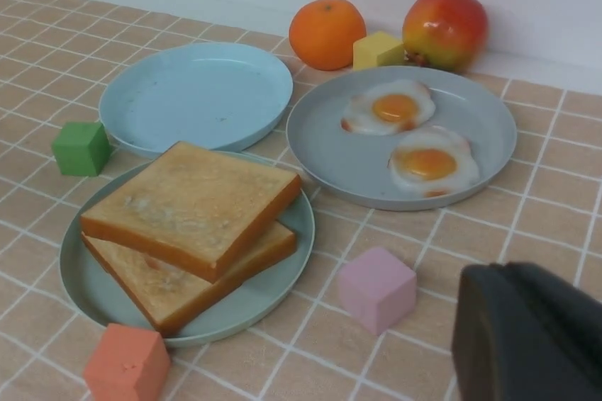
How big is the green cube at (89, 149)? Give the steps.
Real size ≈ 5.0 cm
Edges: (52, 149), (110, 149)
Apparent size = 110 - 52 = 58 px
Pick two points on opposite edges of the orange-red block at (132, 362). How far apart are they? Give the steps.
Real size ≈ 4.8 cm
Edges: (88, 362), (169, 362)
Apparent size = 169 - 88 = 81 px
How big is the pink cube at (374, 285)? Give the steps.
Real size ≈ 4.8 cm
Edges: (350, 261), (404, 315)
Apparent size = √((404 - 350)² + (315 - 261)²) = 76 px
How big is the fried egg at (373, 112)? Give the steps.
Real size ≈ 8.6 cm
Edges: (340, 123), (430, 96)
Apparent size = √((430 - 340)² + (123 - 96)²) = 94 px
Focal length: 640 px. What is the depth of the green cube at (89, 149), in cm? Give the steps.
Distance from the camera = focal length · real size / apparent size = 640 · 5.0 / 58 = 55.2 cm
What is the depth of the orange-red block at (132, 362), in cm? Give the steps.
Distance from the camera = focal length · real size / apparent size = 640 · 4.8 / 81 = 37.9 cm
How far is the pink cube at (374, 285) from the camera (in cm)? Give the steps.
Distance from the camera = focal length · real size / apparent size = 640 · 4.8 / 76 = 40.4 cm
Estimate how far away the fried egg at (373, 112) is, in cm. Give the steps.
Distance from the camera = focal length · real size / apparent size = 640 · 8.6 / 94 = 58.6 cm
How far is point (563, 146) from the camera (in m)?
0.52
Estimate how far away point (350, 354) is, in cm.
39.6
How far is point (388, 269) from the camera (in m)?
0.40
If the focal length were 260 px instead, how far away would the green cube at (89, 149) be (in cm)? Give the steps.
Distance from the camera = focal length · real size / apparent size = 260 · 5.0 / 58 = 22.4 cm
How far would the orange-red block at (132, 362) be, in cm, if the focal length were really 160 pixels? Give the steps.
Distance from the camera = focal length · real size / apparent size = 160 · 4.8 / 81 = 9.5 cm
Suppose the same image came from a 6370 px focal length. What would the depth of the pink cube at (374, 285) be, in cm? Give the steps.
Distance from the camera = focal length · real size / apparent size = 6370 · 4.8 / 76 = 402.3 cm
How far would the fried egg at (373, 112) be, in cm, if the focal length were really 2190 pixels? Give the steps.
Distance from the camera = focal length · real size / apparent size = 2190 · 8.6 / 94 = 200.4 cm
